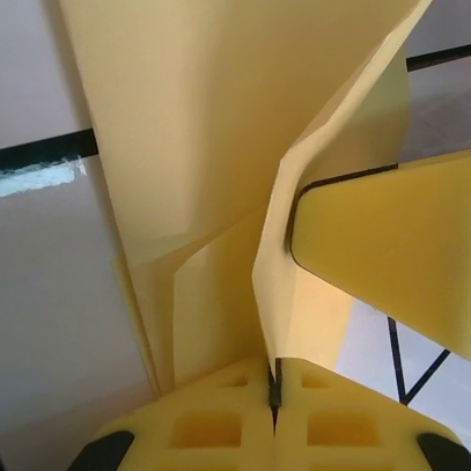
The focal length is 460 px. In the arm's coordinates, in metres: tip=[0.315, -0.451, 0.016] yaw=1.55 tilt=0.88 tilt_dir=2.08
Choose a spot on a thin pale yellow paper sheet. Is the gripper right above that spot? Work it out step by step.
Thin pale yellow paper sheet: pixel (215, 41)
Spot straight below the gripper: (256, 373)
Error right in the image ≈ -0.011 m
Error up in the image ≈ 0.067 m
Image right, in the arm's axes = (cos(yaw), sin(yaw)) = (cos(1.55), sin(1.55)) = (0.021, 1.000)
Image up, in the arm's axes = (-sin(yaw), cos(yaw)) = (-1.000, 0.021)
Move = error right × image right + error up × image up = -0.011 × (0.021, 1.000) + 0.067 × (-1.000, 0.021) = (-0.067, -0.010) m
Target = tip + move = (0.315, -0.451) + (-0.067, -0.010) = (0.248, -0.461) m
Length of the move = √((-0.067)² + (-0.010)²) = 0.068 m
Lined up (within 0.02 m)? 0.068 ≥ 0.02, so no
